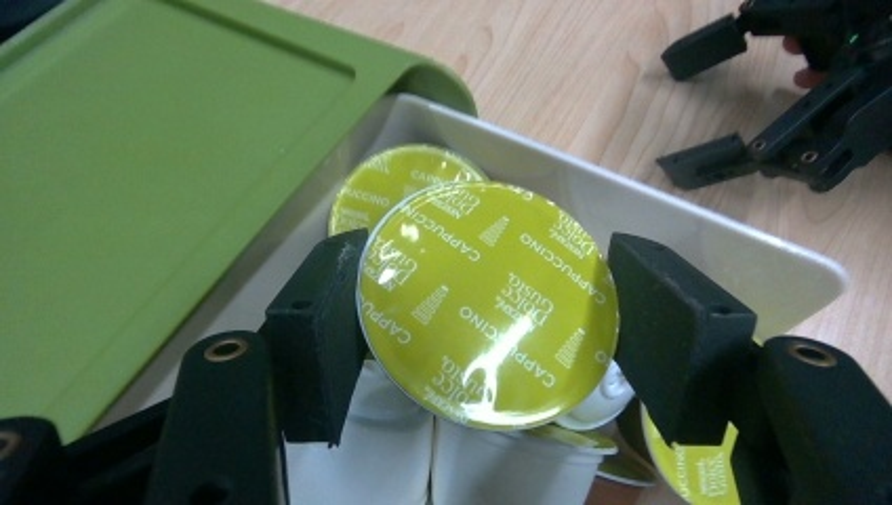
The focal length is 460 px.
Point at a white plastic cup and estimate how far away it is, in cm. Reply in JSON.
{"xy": [497, 468], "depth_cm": 10.9}
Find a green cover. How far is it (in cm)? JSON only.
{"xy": [181, 102], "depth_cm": 12.6}
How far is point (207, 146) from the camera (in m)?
0.117
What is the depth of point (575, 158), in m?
0.119
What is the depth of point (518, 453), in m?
0.108
